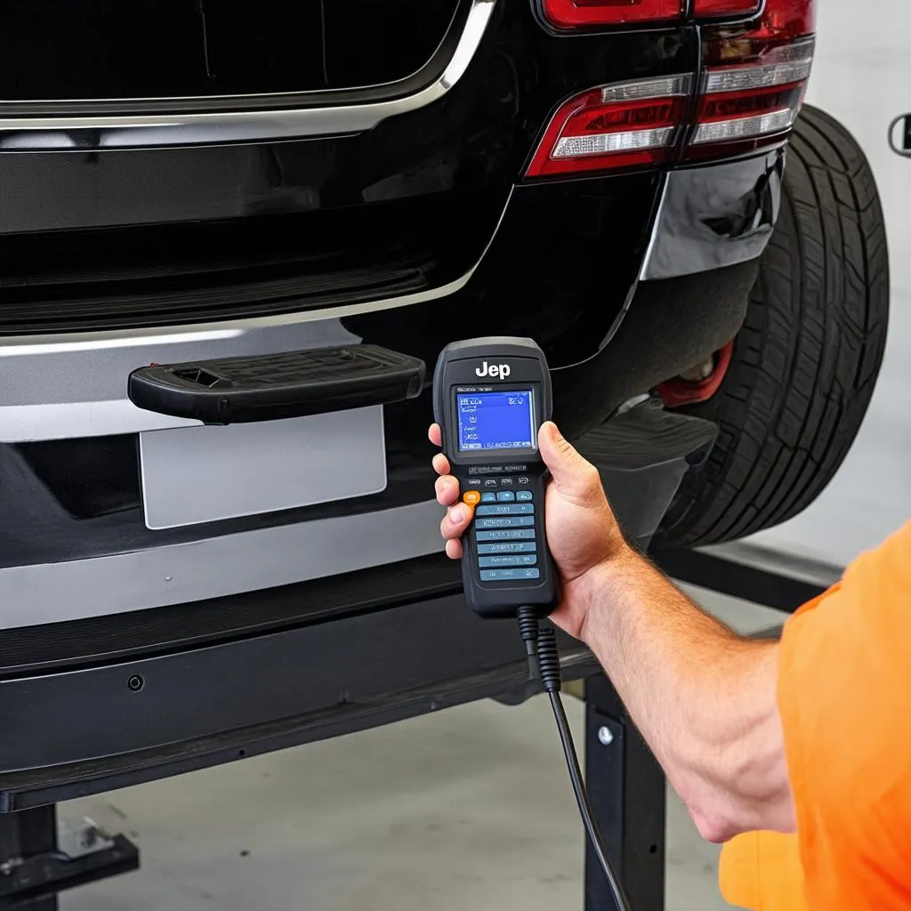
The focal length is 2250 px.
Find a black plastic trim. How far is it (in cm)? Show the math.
Location: (278, 385)
Edges: (130, 393), (423, 374)
Size in the image = sqrt((423 - 130)^2 + (393 - 374)^2) = 294 px
Real size: about 34.5 cm
Depth = focal length * real size / size in the image = 2250 * 34.5 / 294 = 264.0 cm
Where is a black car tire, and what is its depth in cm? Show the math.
Location: (796, 350)
Edges: (737, 536), (858, 146)
Size in the image = sqrt((858 - 737)^2 + (536 - 146)^2) = 408 px
Real size: about 67.0 cm
Depth = focal length * real size / size in the image = 2250 * 67.0 / 408 = 369.5 cm
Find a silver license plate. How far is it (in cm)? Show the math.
Location: (260, 466)
Edges: (143, 483), (383, 448)
Size in the image = sqrt((383 - 143)^2 + (483 - 448)^2) = 243 px
Real size: about 29.4 cm
Depth = focal length * real size / size in the image = 2250 * 29.4 / 243 = 272.2 cm
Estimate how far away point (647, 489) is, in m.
3.184
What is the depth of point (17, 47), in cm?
257.9
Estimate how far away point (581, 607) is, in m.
2.597
